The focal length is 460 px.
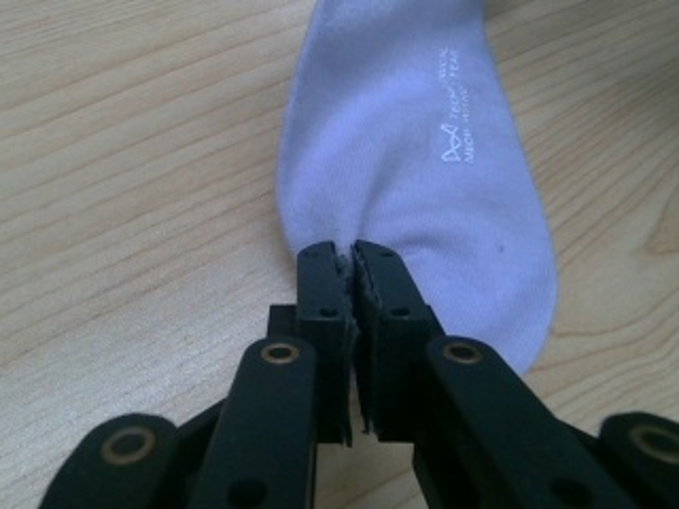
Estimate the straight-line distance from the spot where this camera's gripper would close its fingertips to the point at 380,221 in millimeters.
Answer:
19

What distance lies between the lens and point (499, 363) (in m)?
0.07

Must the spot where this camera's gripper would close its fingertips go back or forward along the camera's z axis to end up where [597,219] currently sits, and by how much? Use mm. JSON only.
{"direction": "forward", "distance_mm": 26}

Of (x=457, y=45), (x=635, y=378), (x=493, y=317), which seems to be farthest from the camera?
(x=457, y=45)

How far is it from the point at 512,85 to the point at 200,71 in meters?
0.10

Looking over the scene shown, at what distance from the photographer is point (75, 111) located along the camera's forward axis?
5.15 inches

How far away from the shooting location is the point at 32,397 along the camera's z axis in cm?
10.0

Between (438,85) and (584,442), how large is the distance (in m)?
0.10

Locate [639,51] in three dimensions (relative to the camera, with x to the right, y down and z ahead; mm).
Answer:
(104, -71, 170)

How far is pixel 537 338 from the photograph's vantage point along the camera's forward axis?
11.0 centimetres

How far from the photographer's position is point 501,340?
0.10 m

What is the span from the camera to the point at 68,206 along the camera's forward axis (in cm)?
11.9

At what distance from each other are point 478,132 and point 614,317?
0.06 meters

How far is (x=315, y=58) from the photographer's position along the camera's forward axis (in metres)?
0.12

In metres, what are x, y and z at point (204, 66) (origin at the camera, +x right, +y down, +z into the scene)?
(-0.043, -0.060, 0.143)

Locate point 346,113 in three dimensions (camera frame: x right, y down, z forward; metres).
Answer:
(0.002, -0.036, 0.120)

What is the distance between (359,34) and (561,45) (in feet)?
0.28

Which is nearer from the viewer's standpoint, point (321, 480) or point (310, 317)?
point (310, 317)

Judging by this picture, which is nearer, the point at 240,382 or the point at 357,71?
the point at 240,382

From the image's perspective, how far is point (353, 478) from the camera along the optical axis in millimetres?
104

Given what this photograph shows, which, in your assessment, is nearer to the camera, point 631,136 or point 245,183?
point 245,183

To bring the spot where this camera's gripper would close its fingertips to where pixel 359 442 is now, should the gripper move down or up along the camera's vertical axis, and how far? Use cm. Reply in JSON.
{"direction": "down", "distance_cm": 3.5}

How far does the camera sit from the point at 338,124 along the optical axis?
11.8 centimetres

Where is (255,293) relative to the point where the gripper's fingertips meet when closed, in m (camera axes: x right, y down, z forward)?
(-0.021, 0.003, 0.004)

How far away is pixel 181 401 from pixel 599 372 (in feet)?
0.34

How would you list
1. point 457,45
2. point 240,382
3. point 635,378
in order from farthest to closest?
point 457,45 > point 635,378 > point 240,382

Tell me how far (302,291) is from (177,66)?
100mm
